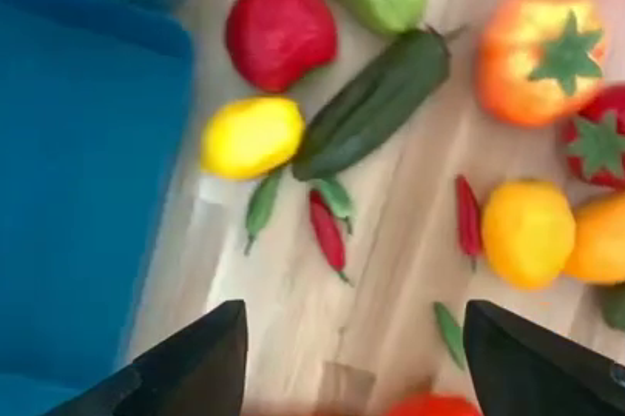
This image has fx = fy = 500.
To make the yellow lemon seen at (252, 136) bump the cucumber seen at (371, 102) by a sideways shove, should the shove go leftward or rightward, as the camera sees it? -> rightward
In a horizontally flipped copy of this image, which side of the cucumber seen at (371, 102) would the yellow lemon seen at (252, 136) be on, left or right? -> right
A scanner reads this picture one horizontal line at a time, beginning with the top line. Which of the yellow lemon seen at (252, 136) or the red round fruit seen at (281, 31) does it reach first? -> the red round fruit
